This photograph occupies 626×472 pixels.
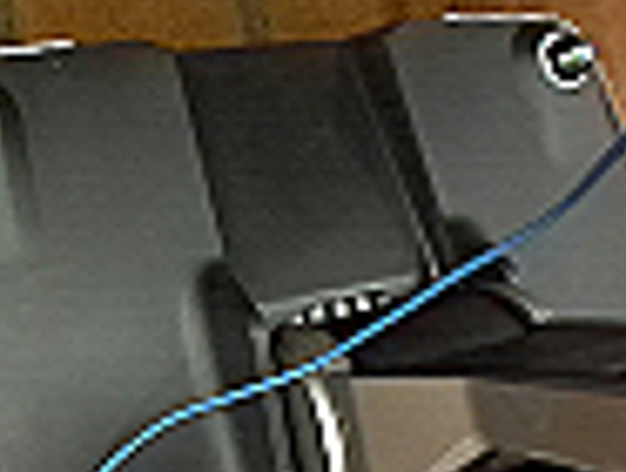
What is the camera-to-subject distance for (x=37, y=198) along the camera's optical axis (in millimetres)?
398

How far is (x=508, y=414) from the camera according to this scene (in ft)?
0.868

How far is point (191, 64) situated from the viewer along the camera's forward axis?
514 millimetres

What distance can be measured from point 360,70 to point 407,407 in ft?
1.114

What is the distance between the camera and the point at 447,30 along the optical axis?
583 millimetres

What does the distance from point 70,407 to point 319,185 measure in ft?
0.868

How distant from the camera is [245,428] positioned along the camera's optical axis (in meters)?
0.382

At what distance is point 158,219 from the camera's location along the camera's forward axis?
16.62 inches

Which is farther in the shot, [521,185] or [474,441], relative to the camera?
[521,185]

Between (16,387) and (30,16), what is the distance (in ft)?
1.649

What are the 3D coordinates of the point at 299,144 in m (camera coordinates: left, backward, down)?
(0.013, -0.524, -0.077)

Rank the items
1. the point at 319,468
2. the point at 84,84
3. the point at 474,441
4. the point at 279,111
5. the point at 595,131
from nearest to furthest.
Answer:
the point at 474,441 < the point at 319,468 < the point at 84,84 < the point at 279,111 < the point at 595,131

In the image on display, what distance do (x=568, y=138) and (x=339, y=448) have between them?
1.268ft

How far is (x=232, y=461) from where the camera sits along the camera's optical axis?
37.7 centimetres

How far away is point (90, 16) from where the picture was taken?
717mm

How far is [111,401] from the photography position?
1.232 ft

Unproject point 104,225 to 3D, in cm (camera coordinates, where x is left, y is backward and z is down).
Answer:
(14.5, -40.9, -0.7)

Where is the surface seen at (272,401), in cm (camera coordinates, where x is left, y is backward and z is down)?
(2.6, -38.2, 10.4)

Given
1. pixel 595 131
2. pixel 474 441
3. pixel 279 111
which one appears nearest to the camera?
pixel 474 441

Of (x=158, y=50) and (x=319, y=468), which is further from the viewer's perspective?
(x=158, y=50)

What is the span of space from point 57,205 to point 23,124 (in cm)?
6.4

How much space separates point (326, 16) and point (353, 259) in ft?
1.562
